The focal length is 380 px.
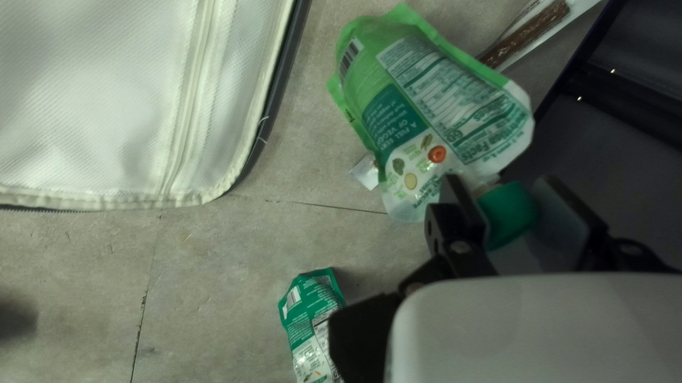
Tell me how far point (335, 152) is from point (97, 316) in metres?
0.26

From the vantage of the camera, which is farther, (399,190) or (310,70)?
(310,70)

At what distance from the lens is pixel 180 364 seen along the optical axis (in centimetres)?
42.0

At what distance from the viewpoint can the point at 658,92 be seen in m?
0.33

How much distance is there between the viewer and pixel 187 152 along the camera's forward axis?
0.26m

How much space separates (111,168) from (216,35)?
107 millimetres

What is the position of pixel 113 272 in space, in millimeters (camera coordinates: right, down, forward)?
(-191, 69, 321)

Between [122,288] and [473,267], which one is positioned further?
[122,288]

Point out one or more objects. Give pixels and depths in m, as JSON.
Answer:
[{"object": "green pouch", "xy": [426, 107], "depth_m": 0.178}]

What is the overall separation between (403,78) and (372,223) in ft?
0.70

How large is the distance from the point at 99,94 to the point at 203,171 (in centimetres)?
8.1

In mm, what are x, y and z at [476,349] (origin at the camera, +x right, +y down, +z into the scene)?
(24, 29, 68)

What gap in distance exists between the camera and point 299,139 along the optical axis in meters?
0.30

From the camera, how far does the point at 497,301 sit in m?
0.08

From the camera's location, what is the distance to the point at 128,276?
32.7cm

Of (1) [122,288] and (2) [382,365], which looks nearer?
(2) [382,365]

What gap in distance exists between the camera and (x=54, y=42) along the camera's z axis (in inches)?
7.41

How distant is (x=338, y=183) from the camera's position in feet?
1.12
